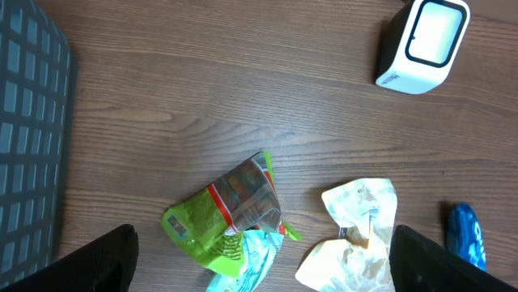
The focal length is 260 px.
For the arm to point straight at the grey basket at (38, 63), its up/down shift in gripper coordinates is 0.031 meters up.
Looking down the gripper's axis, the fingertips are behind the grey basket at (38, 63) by 0.212 meters.
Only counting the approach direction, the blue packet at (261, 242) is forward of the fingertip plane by 0.184 meters.
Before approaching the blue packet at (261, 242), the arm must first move 0.002 meters to the right and 0.192 meters down.
